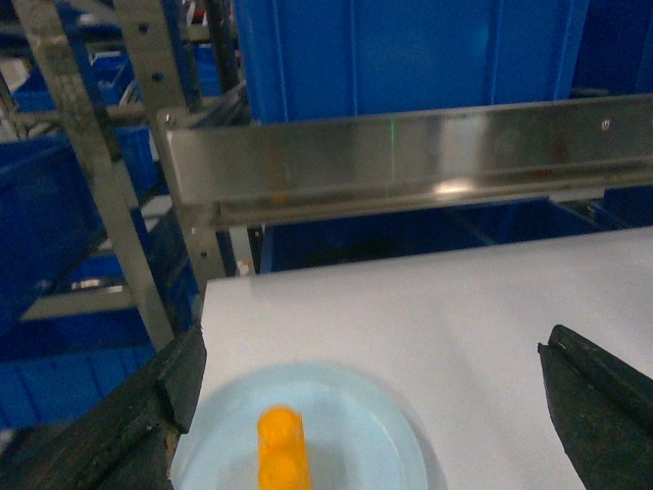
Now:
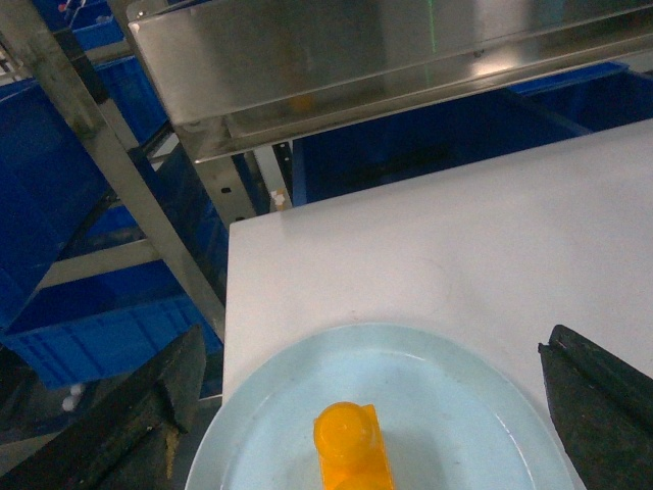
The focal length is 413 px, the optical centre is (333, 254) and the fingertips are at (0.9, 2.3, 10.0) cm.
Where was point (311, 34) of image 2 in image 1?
[296, 154]
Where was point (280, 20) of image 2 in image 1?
[274, 144]
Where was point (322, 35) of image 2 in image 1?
[305, 155]
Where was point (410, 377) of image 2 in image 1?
[331, 404]
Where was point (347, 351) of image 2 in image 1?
[288, 384]
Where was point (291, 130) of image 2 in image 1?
[268, 216]
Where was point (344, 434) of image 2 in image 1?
[278, 425]
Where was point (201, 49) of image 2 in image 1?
[214, 155]
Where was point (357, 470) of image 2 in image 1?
[284, 450]
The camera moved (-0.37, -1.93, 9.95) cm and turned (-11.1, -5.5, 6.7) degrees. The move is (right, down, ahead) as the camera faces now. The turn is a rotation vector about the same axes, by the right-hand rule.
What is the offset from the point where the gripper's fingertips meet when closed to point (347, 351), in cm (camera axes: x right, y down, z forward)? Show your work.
In image 1: (288, 384)
Lens distortion: small
Without the rotation = (288, 384) rotated by (11.1, 5.5, -6.7) degrees = (339, 302)
Shift in y = 302 − 351 = -49 px
Pixels from centre = 302 − 254 = 48 px
Depth = (focal length × move down − pixels from centre × move ahead) ÷ shift = (413 × (-1.93) − 48 × 9.95) ÷ (-49) = (-797.09 − 477.6) ÷ (-49) = -1274.69 ÷ (-49) = 26.0 cm
Right of the camera = (x − centre x) × depth ÷ focal length = (347 − 333) × 26.0 ÷ 413 = 0.9 cm
Down from the camera = (y − centre y) × depth ÷ focal length = (351 − 254) × 26.0 ÷ 413 = 6.1 cm
From the fingertips = (right, down, depth) − fingertips = (0.9, 6.1, 26.0) − (0.9, 2.3, 10.0) = (0.0, 3.8, 16.0) cm
Would closing now pinch that exact spot? no
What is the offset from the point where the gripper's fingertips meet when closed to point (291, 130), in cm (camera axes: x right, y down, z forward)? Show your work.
In image 1: (268, 216)
Lens distortion: small
Without the rotation = (268, 216) rotated by (11.1, 5.5, -6.7) degrees = (298, 140)
Shift in y = 140 − 130 = 10 px
Pixels from centre = 140 − 254 = -114 px
Depth = (focal length × move down − pixels from centre × move ahead) ÷ shift = (413 × (-1.93) − (-114) × 9.95) ÷ 10 = (-797.09 − (-1134.3)) ÷ 10 = 337.21 ÷ 10 = 33.7 cm
Right of the camera = (x − centre x) × depth ÷ focal length = (291 − 333) × 33.7 ÷ 413 = -3.4 cm
Down from the camera = (y − centre y) × depth ÷ focal length = (130 − 254) × 33.7 ÷ 413 = -10.1 cm
From the fingertips = (right, down, depth) − fingertips = (-3.4, -10.1, 33.7) − (0.9, 2.3, 10.0) = (-4.3, -12.4, 23.7) cm
Would closing now pinch that exact spot? no
